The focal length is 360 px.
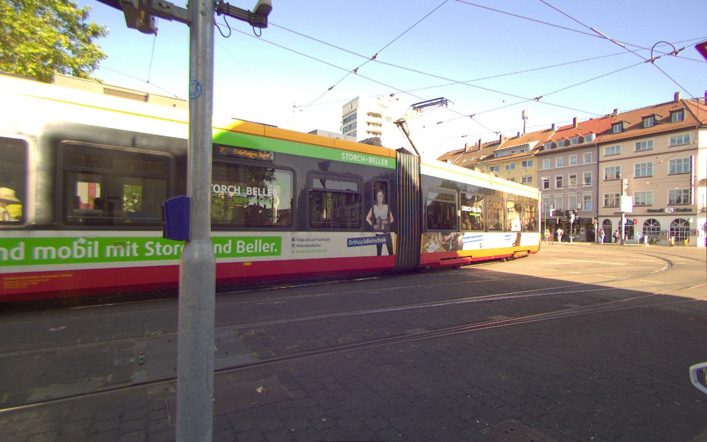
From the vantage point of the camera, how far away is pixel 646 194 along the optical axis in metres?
49.8

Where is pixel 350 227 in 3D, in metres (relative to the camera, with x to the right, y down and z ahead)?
(-0.14, 0.07, 8.32)

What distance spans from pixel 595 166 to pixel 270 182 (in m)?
59.8

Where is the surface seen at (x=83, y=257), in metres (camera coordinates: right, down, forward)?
(-4.11, 0.49, 5.45)

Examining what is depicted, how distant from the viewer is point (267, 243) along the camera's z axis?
23.7ft

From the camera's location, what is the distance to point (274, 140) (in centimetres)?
731

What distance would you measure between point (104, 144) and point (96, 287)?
2.13 m

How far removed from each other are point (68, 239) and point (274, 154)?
11.9 feet

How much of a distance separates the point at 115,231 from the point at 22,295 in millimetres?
1540

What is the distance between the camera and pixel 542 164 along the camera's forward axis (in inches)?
2463

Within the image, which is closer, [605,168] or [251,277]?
[251,277]

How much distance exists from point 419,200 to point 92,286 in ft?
24.7

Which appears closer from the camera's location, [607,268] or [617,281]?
[617,281]

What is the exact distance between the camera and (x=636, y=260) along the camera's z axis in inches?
600

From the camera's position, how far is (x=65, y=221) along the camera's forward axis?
530 cm

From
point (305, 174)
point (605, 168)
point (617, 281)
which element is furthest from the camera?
point (605, 168)

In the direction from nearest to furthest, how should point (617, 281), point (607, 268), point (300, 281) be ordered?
point (300, 281)
point (617, 281)
point (607, 268)

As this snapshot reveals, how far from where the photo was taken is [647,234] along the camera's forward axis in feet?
161

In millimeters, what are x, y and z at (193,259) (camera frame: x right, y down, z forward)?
(-2858, 609, 6387)

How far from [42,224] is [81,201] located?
0.55 meters

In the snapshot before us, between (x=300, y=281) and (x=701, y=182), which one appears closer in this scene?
(x=300, y=281)

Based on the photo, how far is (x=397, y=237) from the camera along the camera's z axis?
929 centimetres

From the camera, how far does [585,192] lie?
56374mm
